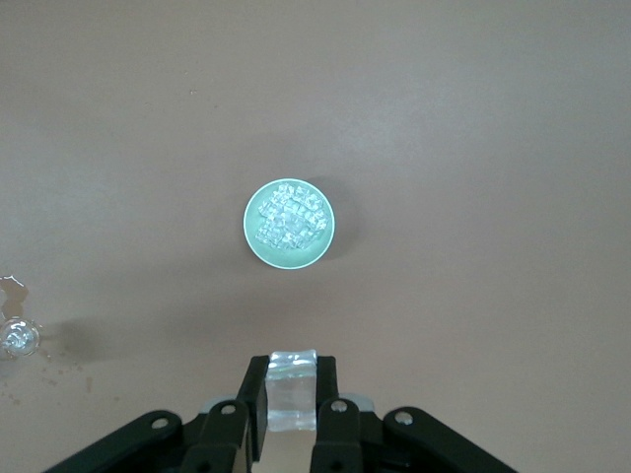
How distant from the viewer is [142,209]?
62.2cm

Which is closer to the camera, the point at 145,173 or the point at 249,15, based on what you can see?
the point at 249,15

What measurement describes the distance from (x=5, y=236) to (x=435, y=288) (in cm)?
72.4

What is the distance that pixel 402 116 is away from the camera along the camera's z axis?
22.92 inches

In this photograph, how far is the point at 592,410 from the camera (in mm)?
641

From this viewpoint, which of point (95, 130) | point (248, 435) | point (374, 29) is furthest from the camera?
point (95, 130)

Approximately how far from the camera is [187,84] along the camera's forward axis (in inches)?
23.19

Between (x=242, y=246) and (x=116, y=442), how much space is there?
530 millimetres

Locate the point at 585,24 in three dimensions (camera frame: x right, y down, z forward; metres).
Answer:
(0.389, -0.312, 0.551)

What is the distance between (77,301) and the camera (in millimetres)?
650

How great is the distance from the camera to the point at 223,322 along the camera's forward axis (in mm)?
645

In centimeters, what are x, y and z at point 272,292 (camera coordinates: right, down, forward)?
(-7.5, 9.0, 63.3)

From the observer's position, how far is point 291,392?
0.469 feet

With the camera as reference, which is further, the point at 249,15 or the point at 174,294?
the point at 174,294

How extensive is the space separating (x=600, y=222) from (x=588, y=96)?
0.194 m

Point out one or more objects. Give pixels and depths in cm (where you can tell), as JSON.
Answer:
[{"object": "bowl", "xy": [289, 245], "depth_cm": 59.3}, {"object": "clear ice cube", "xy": [291, 399]}]

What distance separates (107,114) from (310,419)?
0.624 metres

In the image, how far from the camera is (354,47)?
22.45 inches
